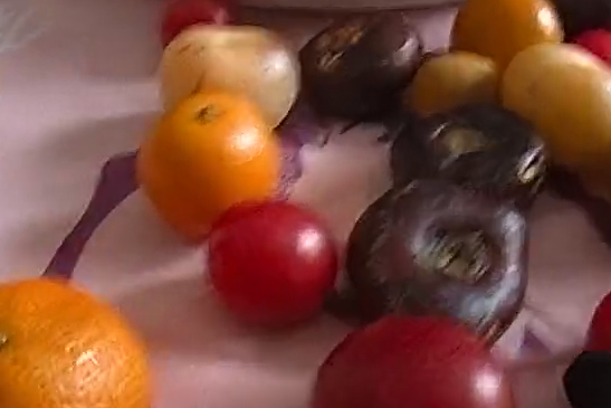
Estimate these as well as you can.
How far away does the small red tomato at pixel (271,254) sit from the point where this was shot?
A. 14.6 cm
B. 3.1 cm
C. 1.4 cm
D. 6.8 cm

A

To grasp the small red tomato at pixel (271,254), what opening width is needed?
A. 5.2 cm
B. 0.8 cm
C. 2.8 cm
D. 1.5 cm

C

